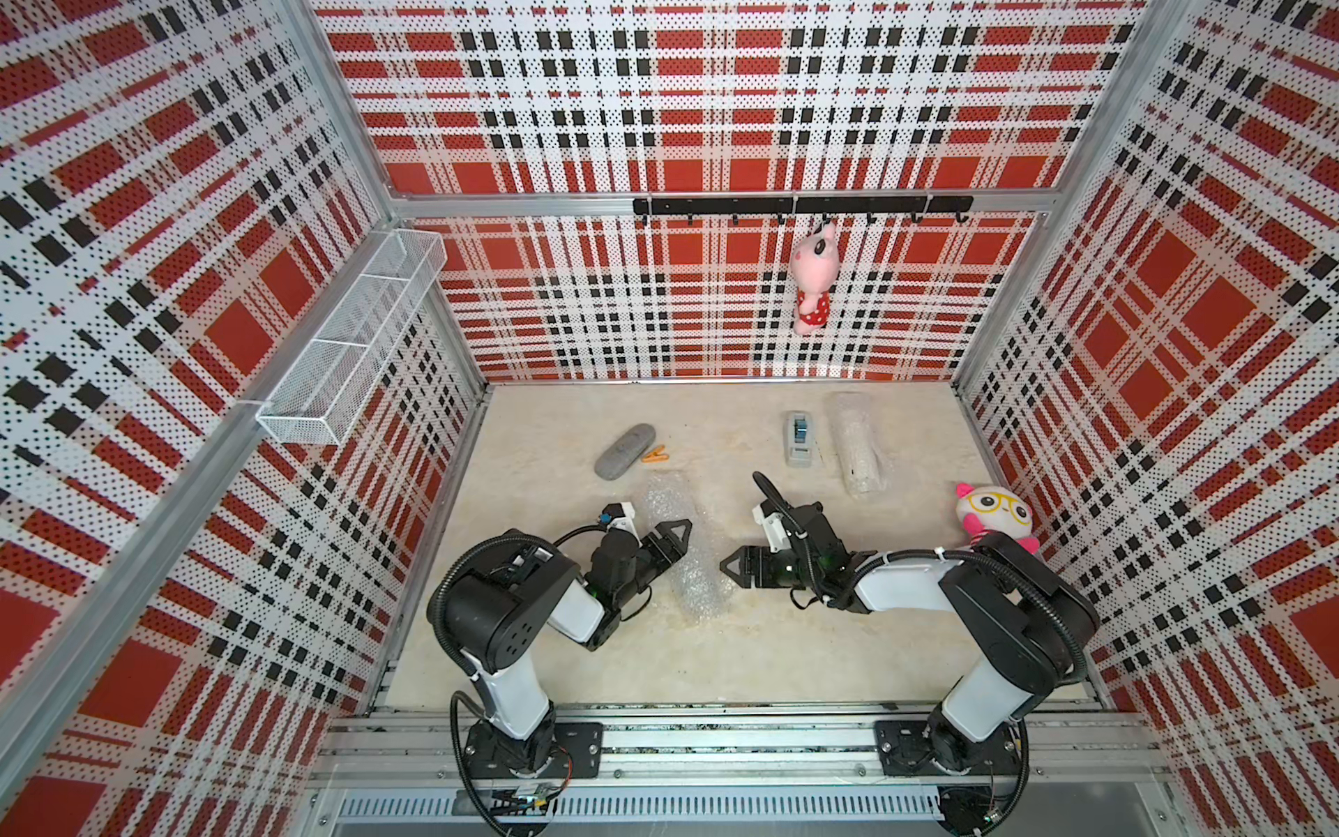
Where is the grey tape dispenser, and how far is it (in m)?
(799, 426), 1.081 m
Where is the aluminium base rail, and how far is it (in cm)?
(404, 756), 75.8 cm
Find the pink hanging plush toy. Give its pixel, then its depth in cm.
(812, 267), 92.4 cm
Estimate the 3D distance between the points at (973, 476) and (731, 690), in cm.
66.3
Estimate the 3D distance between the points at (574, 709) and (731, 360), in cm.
82.0
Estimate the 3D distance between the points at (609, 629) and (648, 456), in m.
0.42
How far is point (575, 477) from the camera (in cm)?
106.9
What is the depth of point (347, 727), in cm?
78.5
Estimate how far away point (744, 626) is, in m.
0.87
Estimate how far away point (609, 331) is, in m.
1.18
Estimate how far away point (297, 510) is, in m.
0.72
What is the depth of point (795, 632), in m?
0.87
